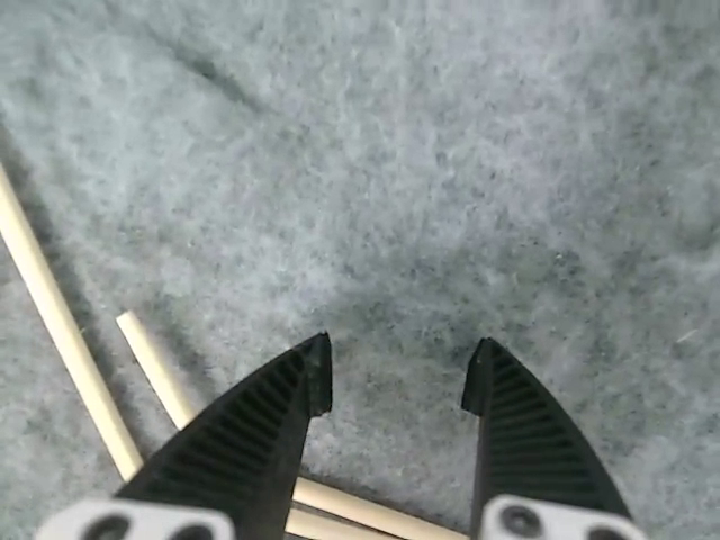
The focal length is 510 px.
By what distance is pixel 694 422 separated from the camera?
0.434ft

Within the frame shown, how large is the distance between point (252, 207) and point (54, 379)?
67 millimetres

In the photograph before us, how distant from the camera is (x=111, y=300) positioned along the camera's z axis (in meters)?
0.125

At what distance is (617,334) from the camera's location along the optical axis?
0.127 metres

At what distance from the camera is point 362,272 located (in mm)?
124

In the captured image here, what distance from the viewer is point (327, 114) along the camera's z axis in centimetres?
11.6

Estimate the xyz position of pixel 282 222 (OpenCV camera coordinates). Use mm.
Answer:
(-17, -10, 121)

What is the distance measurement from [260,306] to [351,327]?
0.91 inches

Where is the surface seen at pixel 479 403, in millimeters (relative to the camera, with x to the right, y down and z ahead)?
(28, 31, 114)

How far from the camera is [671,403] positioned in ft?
0.430

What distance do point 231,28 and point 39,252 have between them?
6.8 centimetres

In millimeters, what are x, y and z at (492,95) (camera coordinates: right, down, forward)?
(31, -38, 115)

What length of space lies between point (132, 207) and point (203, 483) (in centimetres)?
7.0

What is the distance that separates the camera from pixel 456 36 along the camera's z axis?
0.113 metres

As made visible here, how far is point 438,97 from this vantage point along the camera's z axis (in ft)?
0.378

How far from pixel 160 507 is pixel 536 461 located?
0.061 metres

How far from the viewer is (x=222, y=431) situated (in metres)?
0.088

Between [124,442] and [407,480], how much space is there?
0.073m
